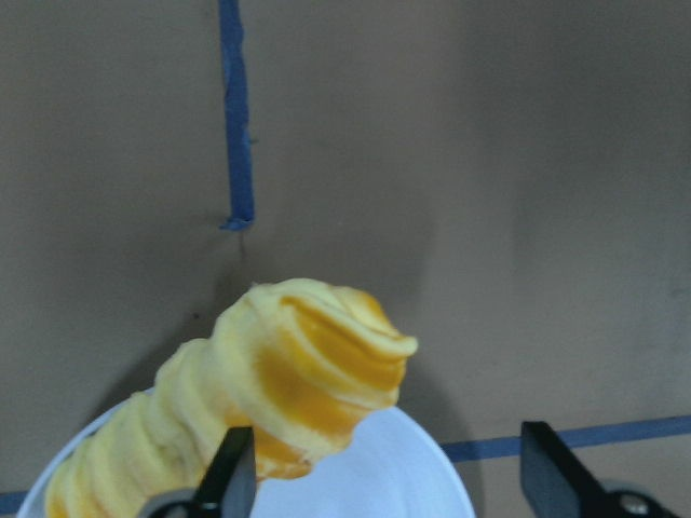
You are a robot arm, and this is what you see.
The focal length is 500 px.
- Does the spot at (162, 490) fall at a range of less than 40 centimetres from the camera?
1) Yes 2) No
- 1)
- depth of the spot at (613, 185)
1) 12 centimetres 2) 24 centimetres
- 2)
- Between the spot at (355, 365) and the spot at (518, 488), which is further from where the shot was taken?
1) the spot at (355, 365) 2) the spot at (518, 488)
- 2)
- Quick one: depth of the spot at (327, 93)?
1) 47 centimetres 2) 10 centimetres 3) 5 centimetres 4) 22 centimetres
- 4)
